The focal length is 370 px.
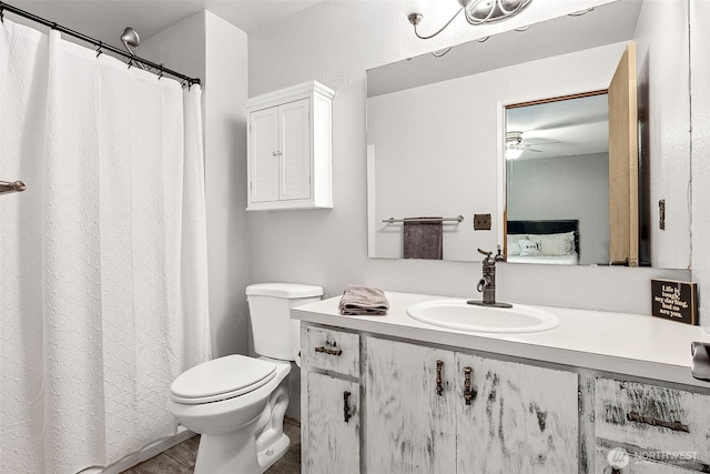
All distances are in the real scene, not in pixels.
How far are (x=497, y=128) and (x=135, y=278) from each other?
189 centimetres

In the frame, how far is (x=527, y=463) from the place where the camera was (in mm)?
1037

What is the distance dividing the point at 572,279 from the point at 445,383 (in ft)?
2.34

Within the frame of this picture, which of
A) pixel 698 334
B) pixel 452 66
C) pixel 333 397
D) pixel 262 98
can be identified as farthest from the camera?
pixel 262 98

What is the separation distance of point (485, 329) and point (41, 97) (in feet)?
6.58

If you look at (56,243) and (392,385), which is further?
(56,243)

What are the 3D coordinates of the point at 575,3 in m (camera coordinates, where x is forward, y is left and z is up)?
(1.49, -0.89, 0.94)

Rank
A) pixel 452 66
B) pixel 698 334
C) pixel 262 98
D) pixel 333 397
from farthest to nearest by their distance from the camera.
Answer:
pixel 262 98 > pixel 452 66 > pixel 333 397 > pixel 698 334

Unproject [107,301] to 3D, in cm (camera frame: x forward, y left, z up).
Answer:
(175, 118, -31)

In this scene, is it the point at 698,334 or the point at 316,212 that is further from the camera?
the point at 316,212

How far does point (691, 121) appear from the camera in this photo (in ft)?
3.91

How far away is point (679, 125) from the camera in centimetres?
123

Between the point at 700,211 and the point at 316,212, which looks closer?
the point at 700,211

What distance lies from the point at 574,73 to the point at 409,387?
1356mm

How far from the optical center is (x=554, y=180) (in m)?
1.49

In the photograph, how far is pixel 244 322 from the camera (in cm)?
247

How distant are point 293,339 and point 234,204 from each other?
100 centimetres

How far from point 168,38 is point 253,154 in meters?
1.06

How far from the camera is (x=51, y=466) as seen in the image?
5.10ft

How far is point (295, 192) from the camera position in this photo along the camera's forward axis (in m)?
2.05

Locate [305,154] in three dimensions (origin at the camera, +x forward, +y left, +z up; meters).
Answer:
(2.01, 0.27, 0.45)

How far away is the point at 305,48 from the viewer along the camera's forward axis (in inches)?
87.4

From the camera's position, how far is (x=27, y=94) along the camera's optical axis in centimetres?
154
